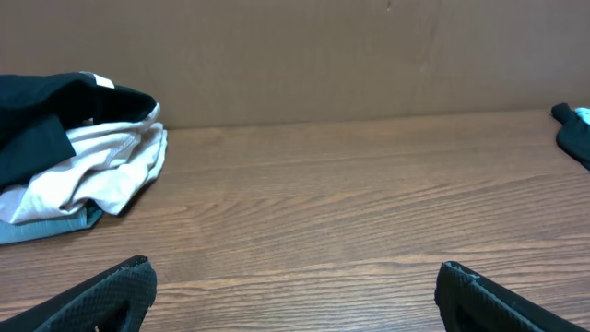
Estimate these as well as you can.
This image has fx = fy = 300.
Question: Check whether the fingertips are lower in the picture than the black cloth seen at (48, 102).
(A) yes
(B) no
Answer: A

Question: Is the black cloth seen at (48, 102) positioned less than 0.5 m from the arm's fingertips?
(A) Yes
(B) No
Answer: A

